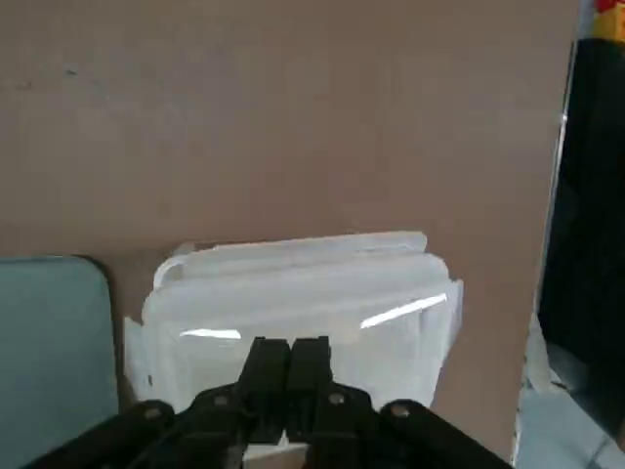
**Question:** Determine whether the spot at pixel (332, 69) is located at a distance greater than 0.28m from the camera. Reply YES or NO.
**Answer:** YES

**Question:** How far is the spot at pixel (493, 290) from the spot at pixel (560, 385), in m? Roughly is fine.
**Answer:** Around 0.50m

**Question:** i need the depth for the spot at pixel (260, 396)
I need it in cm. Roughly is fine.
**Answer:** Around 11cm

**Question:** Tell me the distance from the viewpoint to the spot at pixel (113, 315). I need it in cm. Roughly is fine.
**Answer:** Around 36cm

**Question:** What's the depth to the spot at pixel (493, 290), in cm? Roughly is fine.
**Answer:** Around 49cm

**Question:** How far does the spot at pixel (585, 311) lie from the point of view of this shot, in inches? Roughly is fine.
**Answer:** Around 28in

